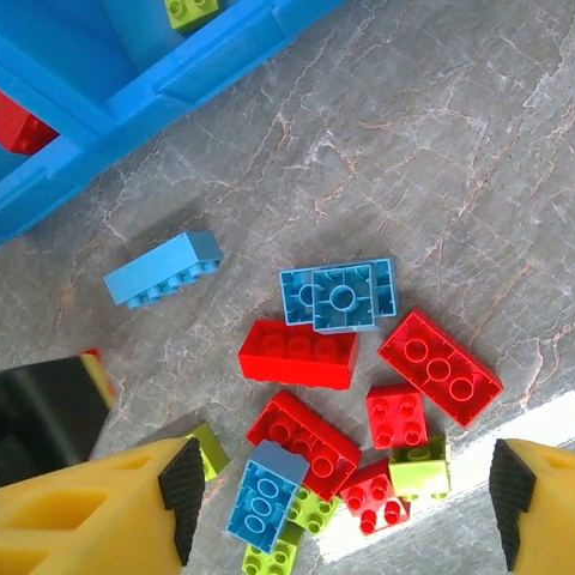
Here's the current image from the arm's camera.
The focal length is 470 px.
To help someone find the blue lego near x=191, y=256, should I tell them to look right of the small red lego near x=423, y=353 in the image? Return JSON.
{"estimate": "no"}
After rotating the photo 90 degrees counterclockwise, is the yellow-green lego near x=310, y=512 higher or lower than the blue lego near x=191, y=256? Return JSON.
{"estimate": "higher"}
Which half of the picture (right or left) would you mask so that the part of the blue plastic bin near x=103, y=68 stays visible? Return JSON.
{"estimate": "right"}
Would a gripper entering from the left border of the photo reach the small red lego near x=423, y=353 sooner than one entering from the right border? Return JSON.
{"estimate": "no"}
If a printed copy of the photo were rotated by 180 degrees once, where would the blue plastic bin near x=103, y=68 be, right or left? Return JSON.
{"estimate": "right"}
